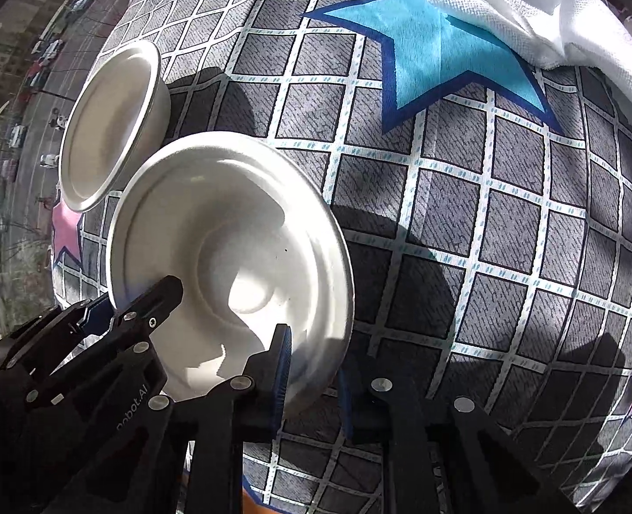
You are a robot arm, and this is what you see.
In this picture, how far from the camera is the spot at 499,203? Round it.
5 inches
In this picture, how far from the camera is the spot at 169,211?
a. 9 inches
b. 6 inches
b
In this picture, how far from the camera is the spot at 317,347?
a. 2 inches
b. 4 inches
b
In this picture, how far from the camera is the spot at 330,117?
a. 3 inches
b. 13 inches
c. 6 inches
c
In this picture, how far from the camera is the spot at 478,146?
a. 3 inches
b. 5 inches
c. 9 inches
b
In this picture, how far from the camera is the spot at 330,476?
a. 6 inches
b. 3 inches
a
